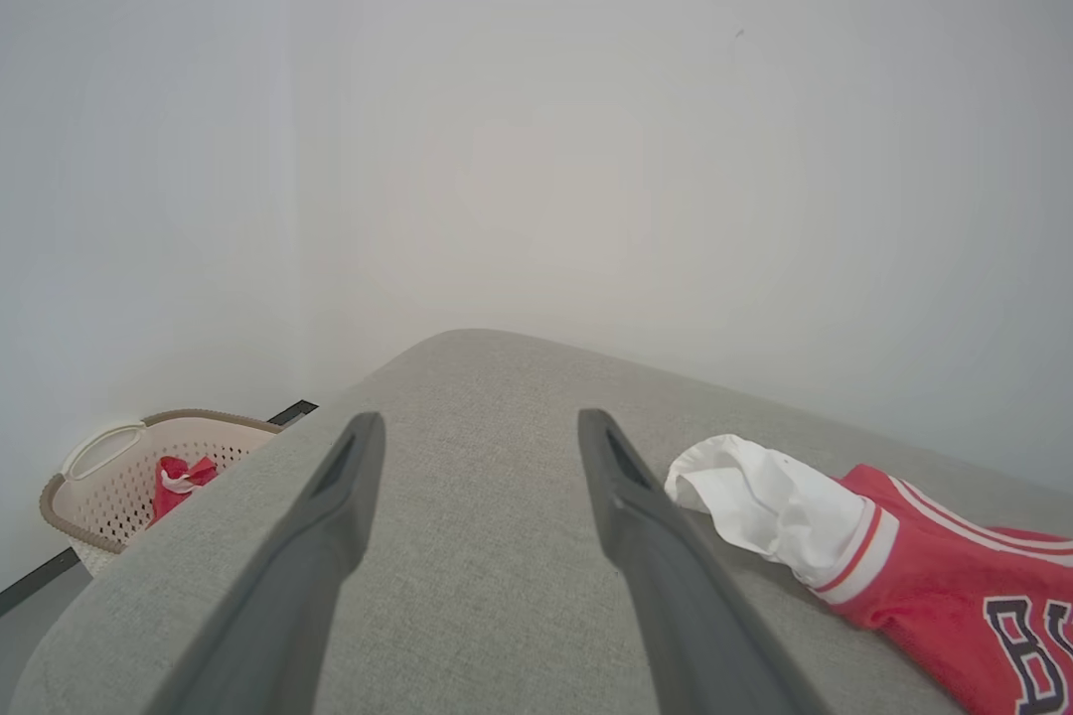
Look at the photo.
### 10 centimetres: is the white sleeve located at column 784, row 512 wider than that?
no

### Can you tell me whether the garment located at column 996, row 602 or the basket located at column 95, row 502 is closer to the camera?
the garment

